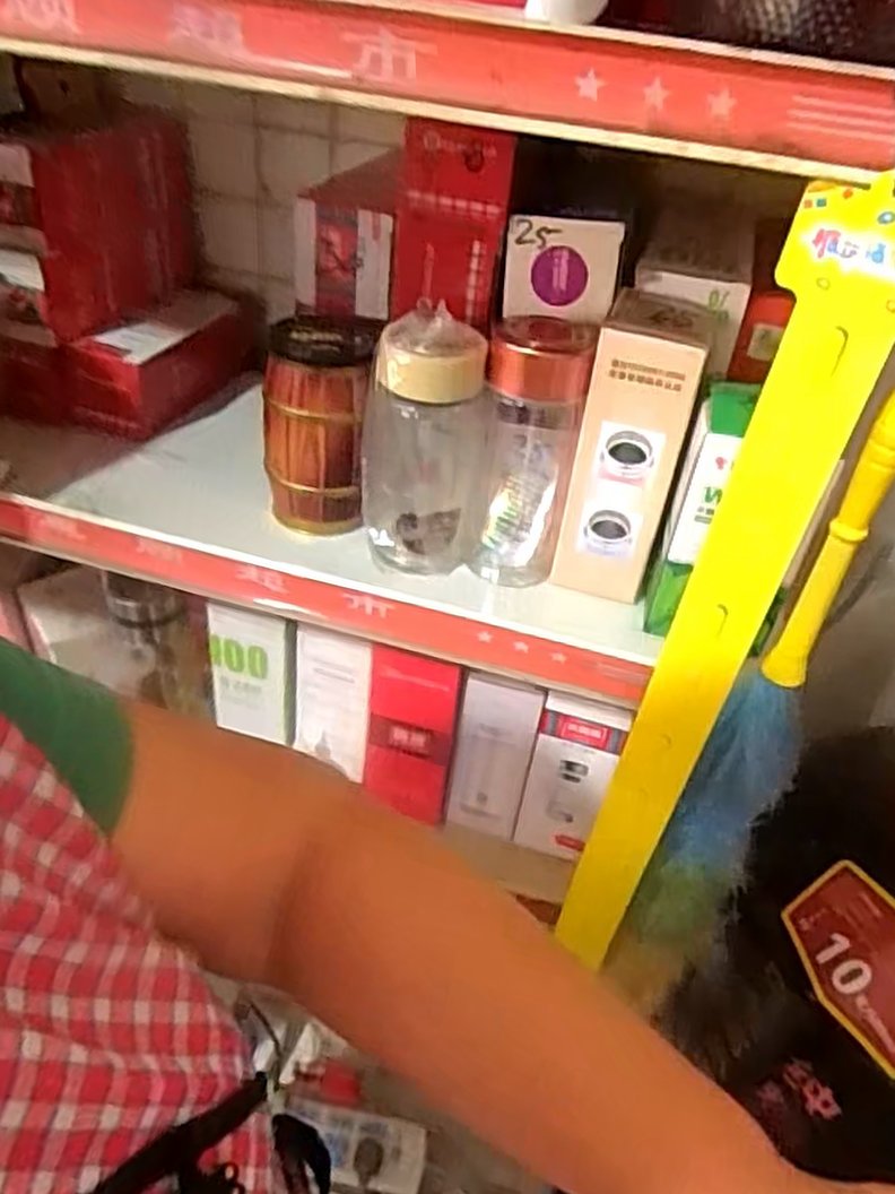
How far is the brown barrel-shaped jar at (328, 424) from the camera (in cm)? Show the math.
Opposite edges: (325, 316), (302, 533)
Actual size ≈ 15.3 cm
Apparent size = √((325 - 302)² + (533 - 316)²) = 218 px
Focal length ≈ 850 px
Distance = focal length · actual size / apparent size = 850 · 15.3 / 218 = 59.7 cm
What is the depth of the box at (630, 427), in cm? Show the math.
Opposite edges: (666, 300), (589, 596)
Actual size ≈ 19.8 cm
Apparent size = √((666 - 589)² + (596 - 300)²) = 306 px
Distance = focal length · actual size / apparent size = 850 · 19.8 / 306 = 55.0 cm
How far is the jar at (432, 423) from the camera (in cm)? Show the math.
Opposite edges: (439, 302), (406, 572)
Actual size ≈ 18.3 cm
Apparent size = √((439 - 406)² + (572 - 302)²) = 272 px
Distance = focal length · actual size / apparent size = 850 · 18.3 / 272 = 57.2 cm
